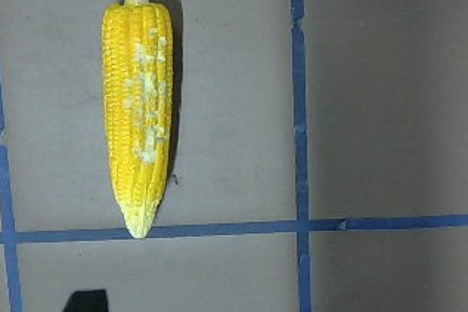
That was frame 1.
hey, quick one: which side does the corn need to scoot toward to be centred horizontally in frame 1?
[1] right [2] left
[1] right
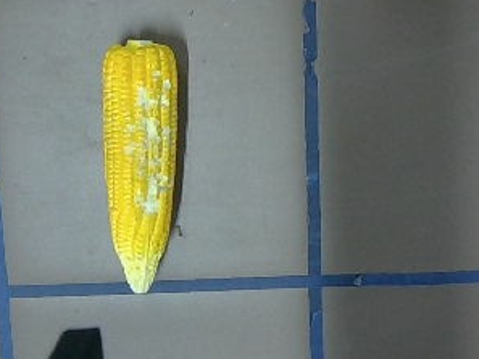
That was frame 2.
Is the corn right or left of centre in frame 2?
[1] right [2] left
[2] left
